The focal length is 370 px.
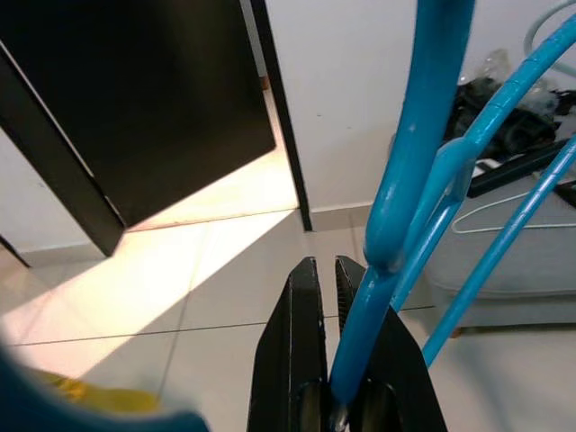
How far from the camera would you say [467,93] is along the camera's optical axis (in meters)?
0.79

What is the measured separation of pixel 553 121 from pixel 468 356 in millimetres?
570

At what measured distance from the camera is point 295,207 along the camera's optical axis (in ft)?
4.48

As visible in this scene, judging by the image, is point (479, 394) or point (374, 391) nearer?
point (374, 391)

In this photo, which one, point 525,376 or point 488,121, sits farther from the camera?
point 525,376

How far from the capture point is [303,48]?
0.89 meters

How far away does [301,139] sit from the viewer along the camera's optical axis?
105.2 centimetres

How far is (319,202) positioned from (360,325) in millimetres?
1148

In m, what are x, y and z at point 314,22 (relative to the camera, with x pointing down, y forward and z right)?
(-0.442, 0.855, 0.063)

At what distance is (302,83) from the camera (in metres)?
0.94

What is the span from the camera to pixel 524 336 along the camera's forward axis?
0.88m

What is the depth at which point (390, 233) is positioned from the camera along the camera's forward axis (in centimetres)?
6.2

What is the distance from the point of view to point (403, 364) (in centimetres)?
6.7

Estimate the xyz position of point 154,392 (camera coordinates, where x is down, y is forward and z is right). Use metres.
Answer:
(0.462, 0.935, -0.341)

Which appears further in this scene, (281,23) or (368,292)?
(281,23)

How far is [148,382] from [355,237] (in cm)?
73.3

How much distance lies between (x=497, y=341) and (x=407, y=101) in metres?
1.01

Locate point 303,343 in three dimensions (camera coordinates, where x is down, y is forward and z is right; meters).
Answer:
(0.026, 0.072, 0.003)

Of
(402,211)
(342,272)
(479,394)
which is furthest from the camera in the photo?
(479,394)

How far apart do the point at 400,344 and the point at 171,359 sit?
41.56 inches

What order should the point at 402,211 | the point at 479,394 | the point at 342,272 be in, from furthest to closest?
1. the point at 479,394
2. the point at 342,272
3. the point at 402,211

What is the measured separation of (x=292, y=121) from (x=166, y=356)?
2.415 feet

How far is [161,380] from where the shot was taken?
0.95 meters
